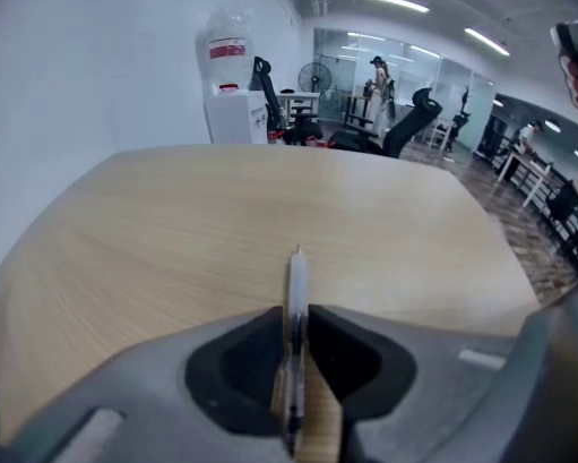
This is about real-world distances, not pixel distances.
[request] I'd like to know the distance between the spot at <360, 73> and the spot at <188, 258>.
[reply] around 5.410 m
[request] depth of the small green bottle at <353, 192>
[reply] not in the image
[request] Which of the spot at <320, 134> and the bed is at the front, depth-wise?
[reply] not in view
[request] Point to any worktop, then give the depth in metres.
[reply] <204, 231>, 0.179 m
